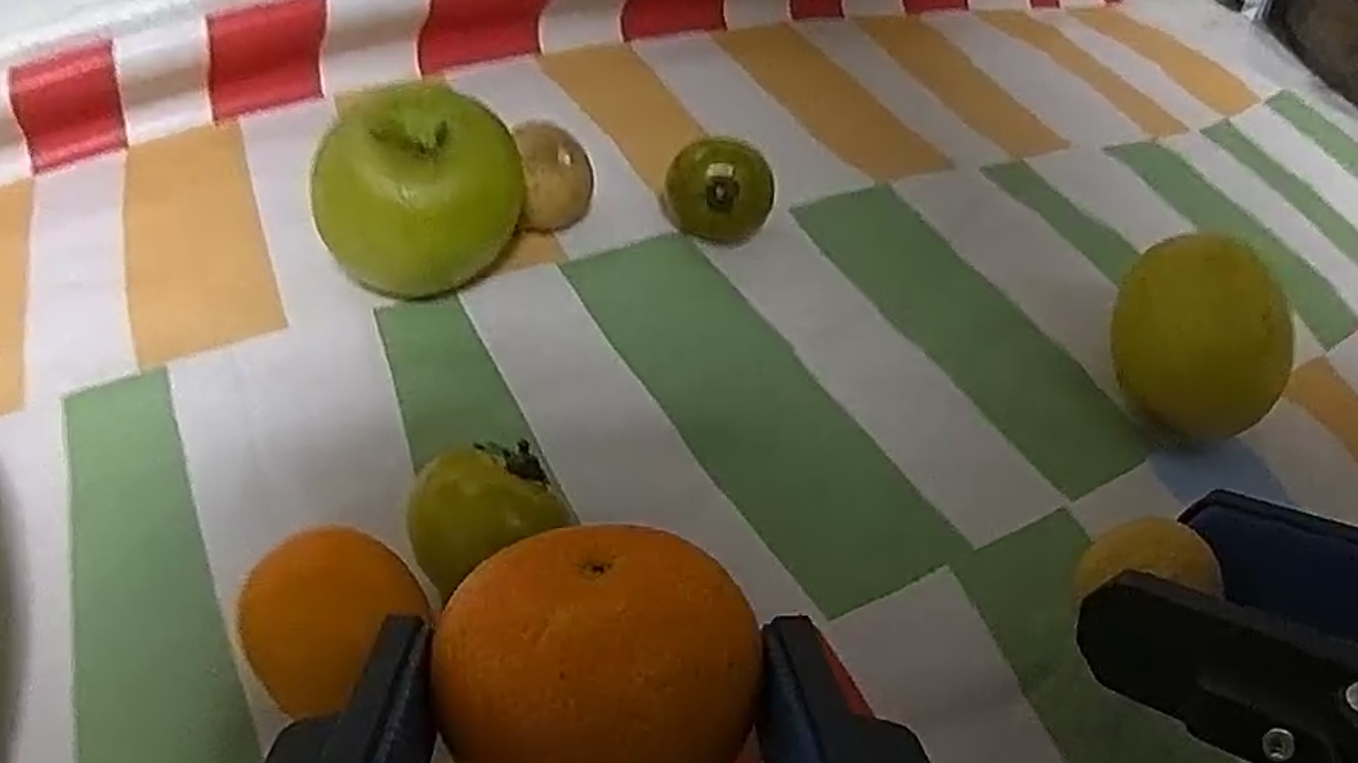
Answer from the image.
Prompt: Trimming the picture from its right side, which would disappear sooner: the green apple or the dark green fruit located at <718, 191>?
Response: The dark green fruit

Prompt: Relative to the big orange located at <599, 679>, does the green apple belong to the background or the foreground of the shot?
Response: The background

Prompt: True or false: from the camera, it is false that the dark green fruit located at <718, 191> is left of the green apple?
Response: True

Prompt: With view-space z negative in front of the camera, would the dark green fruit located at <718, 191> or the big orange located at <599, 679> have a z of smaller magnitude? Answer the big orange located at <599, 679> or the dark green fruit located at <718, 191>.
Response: The big orange

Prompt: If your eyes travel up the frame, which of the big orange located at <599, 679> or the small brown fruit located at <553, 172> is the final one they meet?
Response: The small brown fruit

